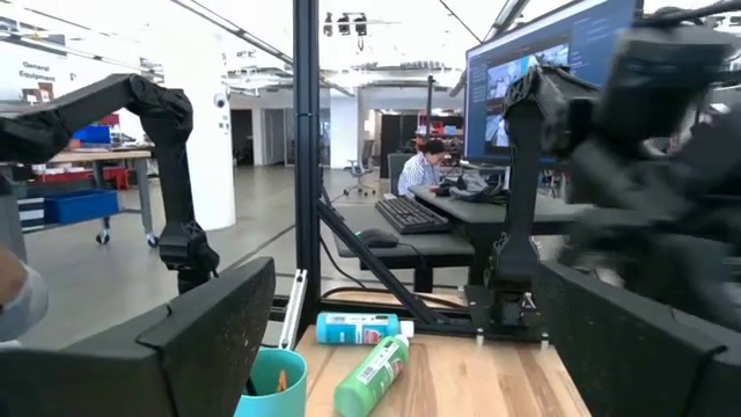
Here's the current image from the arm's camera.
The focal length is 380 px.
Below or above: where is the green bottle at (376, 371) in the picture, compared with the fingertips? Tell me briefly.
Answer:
In the picture, the green bottle at (376, 371) is below the fingertips.
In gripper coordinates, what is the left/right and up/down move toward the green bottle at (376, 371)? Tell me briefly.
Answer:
You'd move 3 millimeters left and 314 millimeters down.
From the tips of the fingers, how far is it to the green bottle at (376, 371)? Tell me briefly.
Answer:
It's 428 millimeters.
